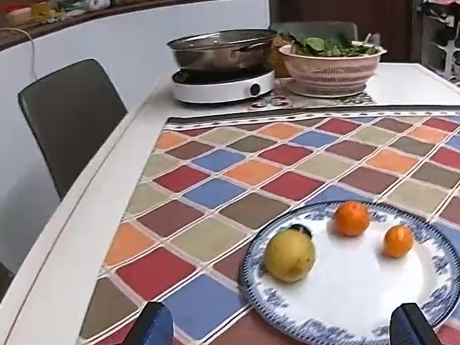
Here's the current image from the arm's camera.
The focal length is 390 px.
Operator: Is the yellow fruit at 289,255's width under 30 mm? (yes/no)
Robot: no
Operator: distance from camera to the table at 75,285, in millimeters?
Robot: about 378 mm
